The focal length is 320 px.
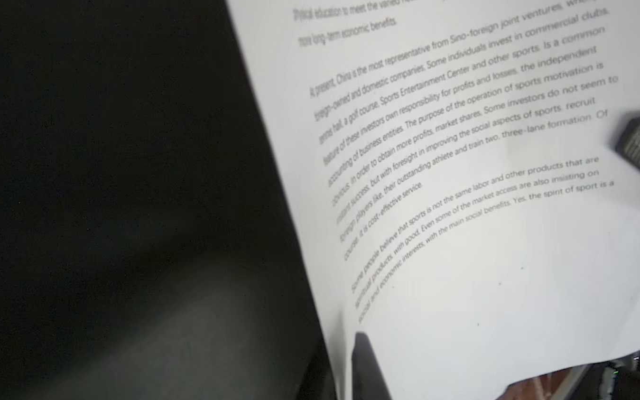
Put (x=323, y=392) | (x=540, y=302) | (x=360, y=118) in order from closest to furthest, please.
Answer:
(x=323, y=392) → (x=360, y=118) → (x=540, y=302)

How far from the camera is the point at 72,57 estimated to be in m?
0.108

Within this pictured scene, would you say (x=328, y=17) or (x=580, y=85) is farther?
(x=580, y=85)

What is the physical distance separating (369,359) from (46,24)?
5.33 inches

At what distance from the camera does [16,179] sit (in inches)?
4.12

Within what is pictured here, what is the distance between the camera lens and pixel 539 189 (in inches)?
5.77

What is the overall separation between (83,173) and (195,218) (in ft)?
0.126

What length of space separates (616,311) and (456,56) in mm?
166

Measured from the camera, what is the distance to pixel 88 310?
0.385 feet

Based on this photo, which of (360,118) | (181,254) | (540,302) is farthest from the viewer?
(540,302)

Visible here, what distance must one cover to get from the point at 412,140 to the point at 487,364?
128mm

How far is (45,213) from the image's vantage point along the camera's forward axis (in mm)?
109

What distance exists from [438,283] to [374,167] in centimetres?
6.5

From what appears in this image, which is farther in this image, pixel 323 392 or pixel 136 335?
pixel 136 335

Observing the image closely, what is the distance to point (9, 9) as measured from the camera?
9.9 cm

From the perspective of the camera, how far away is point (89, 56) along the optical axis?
0.110 meters

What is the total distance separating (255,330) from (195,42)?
115 millimetres

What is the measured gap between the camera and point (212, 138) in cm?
13.2

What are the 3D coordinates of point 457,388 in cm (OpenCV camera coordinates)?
(7.0, 8.8, 16.5)

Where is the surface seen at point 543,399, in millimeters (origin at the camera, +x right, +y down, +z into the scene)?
(214, 176, 306)

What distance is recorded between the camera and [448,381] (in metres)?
0.160

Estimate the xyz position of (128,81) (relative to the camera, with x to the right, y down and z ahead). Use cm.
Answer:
(-6.8, -4.0, 11.6)
